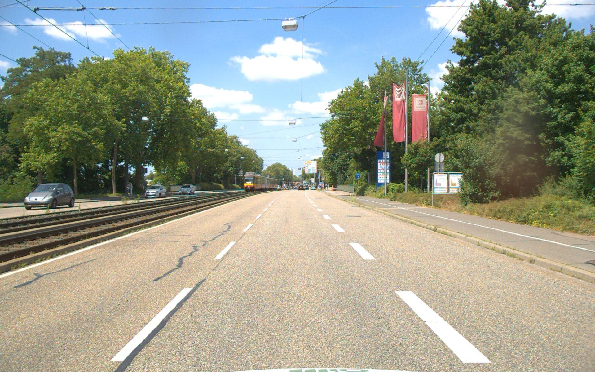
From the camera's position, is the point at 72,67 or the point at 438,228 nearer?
the point at 438,228

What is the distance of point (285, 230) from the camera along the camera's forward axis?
1640 centimetres

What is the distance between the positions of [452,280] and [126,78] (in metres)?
58.1

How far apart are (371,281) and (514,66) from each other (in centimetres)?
2859

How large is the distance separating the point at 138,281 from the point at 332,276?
3.06m

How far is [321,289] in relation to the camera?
719 centimetres

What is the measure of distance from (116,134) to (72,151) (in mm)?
4501

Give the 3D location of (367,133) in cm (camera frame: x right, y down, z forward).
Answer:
(714, -523, 5512)

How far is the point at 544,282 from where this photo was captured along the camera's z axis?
793cm

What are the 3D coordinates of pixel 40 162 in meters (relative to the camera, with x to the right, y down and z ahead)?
(-24.51, -1.84, 46.81)

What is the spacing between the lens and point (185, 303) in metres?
6.23

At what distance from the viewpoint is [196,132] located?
7436 centimetres

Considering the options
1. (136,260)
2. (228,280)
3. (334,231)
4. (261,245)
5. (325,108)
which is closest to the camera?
(228,280)

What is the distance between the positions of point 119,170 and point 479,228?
206 ft

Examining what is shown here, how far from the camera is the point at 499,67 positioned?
3297cm

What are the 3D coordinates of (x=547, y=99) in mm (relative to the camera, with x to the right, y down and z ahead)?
(11907, -3886, 24268)

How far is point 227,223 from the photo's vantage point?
19.1 metres

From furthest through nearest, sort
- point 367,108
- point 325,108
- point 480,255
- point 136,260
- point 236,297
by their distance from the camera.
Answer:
1. point 325,108
2. point 367,108
3. point 480,255
4. point 136,260
5. point 236,297

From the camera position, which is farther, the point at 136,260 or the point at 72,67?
the point at 72,67

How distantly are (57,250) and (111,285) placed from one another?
3656 mm

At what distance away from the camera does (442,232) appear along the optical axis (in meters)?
15.9

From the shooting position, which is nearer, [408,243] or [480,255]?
[480,255]

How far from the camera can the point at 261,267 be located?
9197mm
